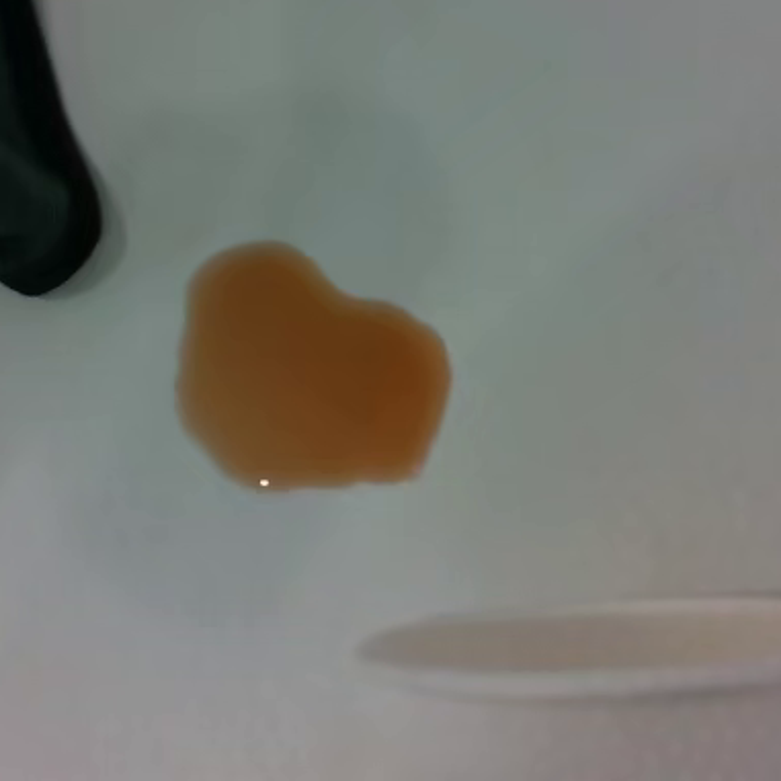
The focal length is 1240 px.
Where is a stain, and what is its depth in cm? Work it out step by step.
Position in the image: (312, 386)
Endpoints: (181, 355), (448, 387)
Span in pixels = √((448 − 181)² + (387 − 355)²) = 269 px
Real span ≈ 5.1 cm
Distance = focal length × real span ÷ span in pixels = 1240 × 5.1 ÷ 269 = 23.5 cm
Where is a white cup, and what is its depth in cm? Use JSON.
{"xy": [722, 687], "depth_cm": 20.8}
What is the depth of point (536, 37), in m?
0.244
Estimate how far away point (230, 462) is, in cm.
23.2
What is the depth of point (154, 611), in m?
0.227
